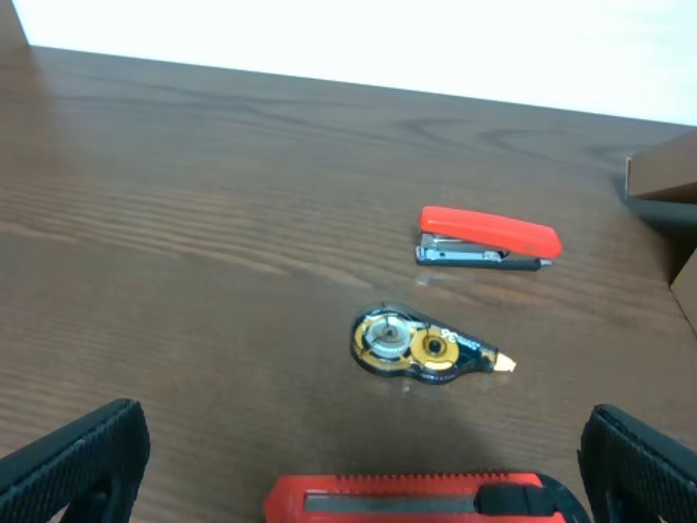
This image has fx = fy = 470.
- knife (x, y): [410, 499]
